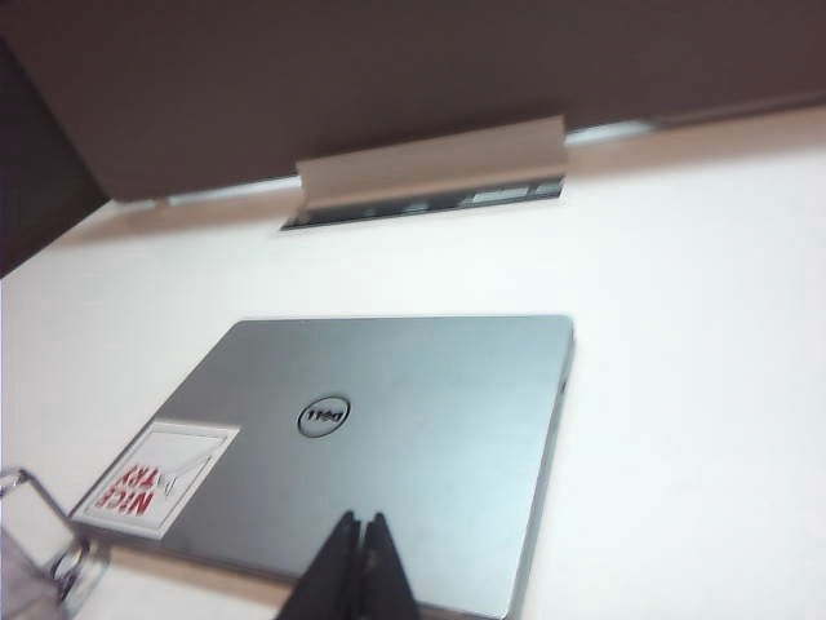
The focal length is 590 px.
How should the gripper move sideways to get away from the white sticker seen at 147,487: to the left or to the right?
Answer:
Right
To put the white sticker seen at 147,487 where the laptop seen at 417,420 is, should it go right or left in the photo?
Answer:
Right
